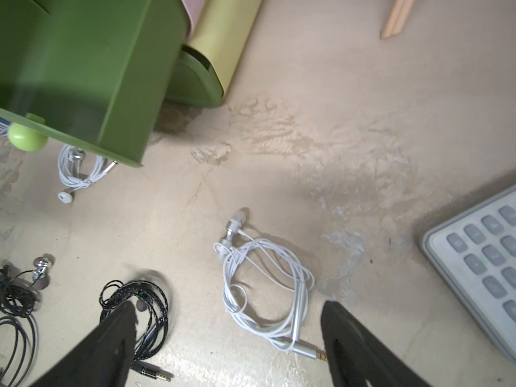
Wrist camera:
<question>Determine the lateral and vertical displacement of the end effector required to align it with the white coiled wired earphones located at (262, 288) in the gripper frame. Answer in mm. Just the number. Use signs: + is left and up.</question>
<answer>(-27, -68)</answer>
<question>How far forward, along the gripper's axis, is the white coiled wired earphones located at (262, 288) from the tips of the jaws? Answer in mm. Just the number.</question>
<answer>73</answer>
